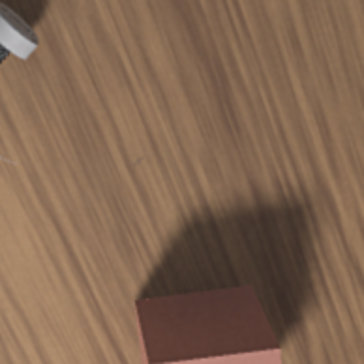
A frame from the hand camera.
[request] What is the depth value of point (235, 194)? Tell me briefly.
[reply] 206 mm, roughly.
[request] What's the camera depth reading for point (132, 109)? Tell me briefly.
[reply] Maybe 195 mm.
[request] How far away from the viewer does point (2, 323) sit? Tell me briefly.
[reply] The camera is 209 mm from point (2, 323).
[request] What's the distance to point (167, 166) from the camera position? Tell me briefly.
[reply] Estimated at 201 mm.
